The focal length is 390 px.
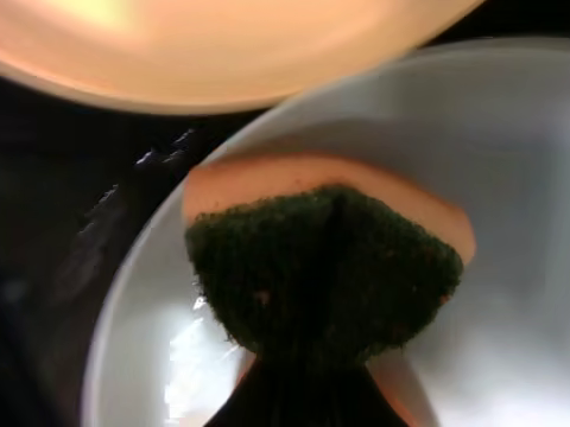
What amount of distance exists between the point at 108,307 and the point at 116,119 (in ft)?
0.17

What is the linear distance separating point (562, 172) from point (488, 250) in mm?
24

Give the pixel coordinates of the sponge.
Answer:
(321, 256)

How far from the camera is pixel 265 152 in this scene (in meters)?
0.09

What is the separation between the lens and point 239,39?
0.09 metres

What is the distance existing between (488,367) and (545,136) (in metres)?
0.06

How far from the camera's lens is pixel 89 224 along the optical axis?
0.11m

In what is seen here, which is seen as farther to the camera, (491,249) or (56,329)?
(56,329)

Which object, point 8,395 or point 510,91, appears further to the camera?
point 8,395

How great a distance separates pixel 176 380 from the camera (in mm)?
106

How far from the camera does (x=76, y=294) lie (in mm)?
115

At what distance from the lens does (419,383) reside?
100 mm

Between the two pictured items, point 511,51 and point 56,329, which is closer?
point 511,51

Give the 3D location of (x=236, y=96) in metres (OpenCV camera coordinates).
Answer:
(-0.011, -0.027, 0.091)

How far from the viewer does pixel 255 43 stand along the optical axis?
0.09 meters

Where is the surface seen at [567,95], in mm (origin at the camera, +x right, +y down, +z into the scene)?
(61, -26, 79)

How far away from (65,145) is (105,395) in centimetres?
7.0

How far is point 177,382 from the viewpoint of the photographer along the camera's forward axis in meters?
0.11
